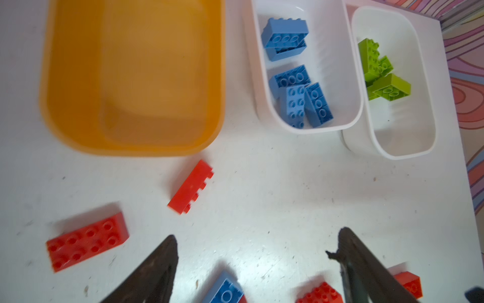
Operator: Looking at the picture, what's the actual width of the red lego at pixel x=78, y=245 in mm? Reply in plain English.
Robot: In reality, the red lego at pixel x=78, y=245 is 31 millimeters wide.
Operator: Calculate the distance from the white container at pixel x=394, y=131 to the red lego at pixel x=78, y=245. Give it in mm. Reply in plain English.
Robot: As the crow flies, the white container at pixel x=394, y=131 to the red lego at pixel x=78, y=245 is 539 millimeters.
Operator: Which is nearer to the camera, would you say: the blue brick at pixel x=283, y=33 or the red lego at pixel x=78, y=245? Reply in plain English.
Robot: Of the blue brick at pixel x=283, y=33 and the red lego at pixel x=78, y=245, the one in front from the camera's view is the red lego.
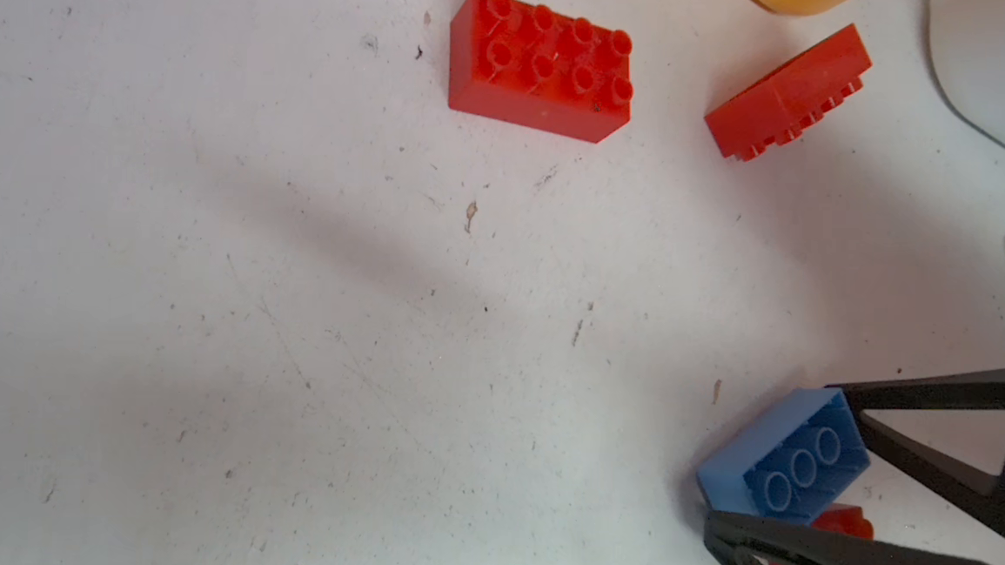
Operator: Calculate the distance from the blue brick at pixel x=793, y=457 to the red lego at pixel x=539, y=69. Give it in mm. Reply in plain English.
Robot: As the crow flies, the blue brick at pixel x=793, y=457 to the red lego at pixel x=539, y=69 is 161 millimeters.
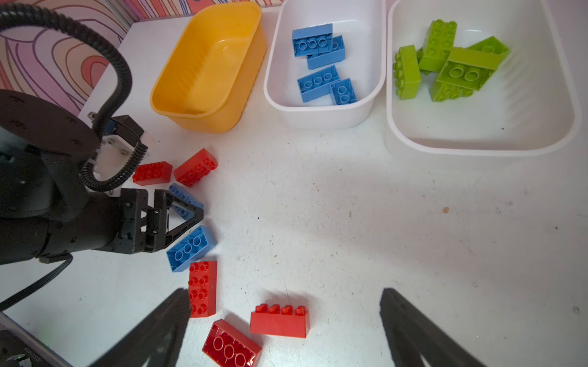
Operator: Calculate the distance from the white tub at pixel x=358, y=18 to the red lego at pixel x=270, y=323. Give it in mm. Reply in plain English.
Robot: As the crow flies, the white tub at pixel x=358, y=18 to the red lego at pixel x=270, y=323 is 471 millimeters.
